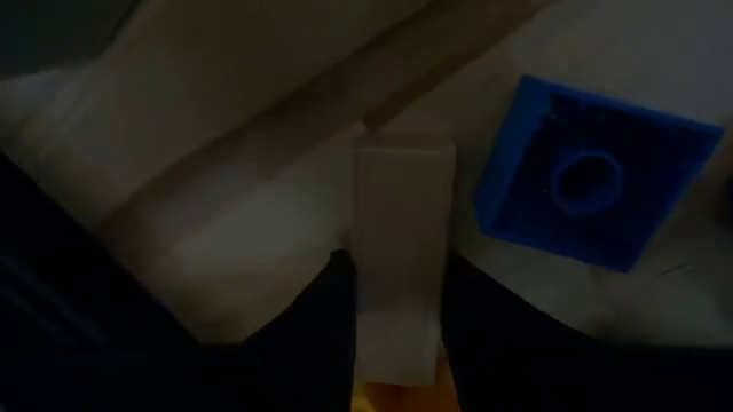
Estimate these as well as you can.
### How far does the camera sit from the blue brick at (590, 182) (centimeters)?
I'd estimate 7.2 centimeters.

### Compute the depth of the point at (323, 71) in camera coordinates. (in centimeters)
I'd estimate 9.2 centimeters.

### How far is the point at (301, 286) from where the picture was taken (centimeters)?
It's roughly 12.3 centimeters from the lens.

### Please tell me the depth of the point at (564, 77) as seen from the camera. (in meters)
It's roughly 0.085 meters from the lens.

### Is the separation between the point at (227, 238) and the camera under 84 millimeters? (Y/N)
N

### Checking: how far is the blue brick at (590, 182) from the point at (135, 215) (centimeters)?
roughly 13.0 centimeters

